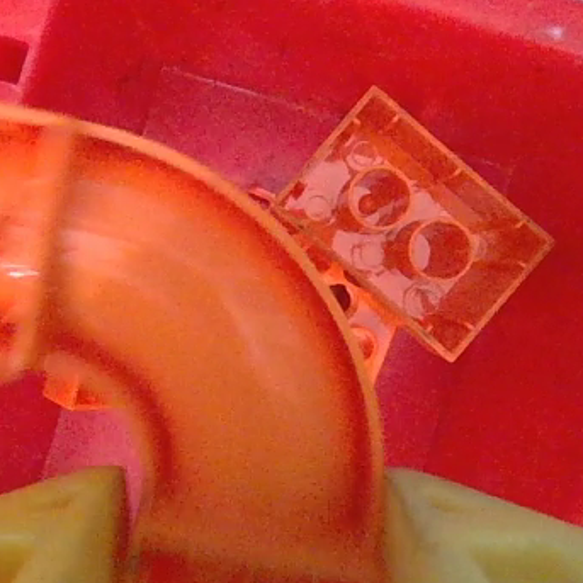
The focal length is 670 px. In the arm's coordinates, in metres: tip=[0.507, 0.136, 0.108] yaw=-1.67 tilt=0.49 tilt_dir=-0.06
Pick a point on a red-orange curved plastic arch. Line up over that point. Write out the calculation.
Red-orange curved plastic arch: pixel (198, 313)
Where the gripper would land: (254, 500)
Gap right in the image ~ -0.007 m
Gap up in the image ~ 0.026 m
Image right, in the arm's axes = (cos(yaw), sin(yaw)) = (cos(-1.67), sin(-1.67)) = (-0.099, -0.995)
Image up, in the arm's axes = (-sin(yaw), cos(yaw)) = (0.995, -0.099)
Move = gap right * image right + gap up * image up = -0.007 * (-0.099, -0.995) + 0.026 * (0.995, -0.099) = (0.027, 0.004) m
Target = tip + move = (0.507, 0.136) + (0.027, 0.004) = (0.534, 0.140) m
Distance to move = sqrt(0.027**2 + 0.004**2) = 0.027 m
Lined up before the move (within 0.02 m)? 0.027 >= 0.02, so no
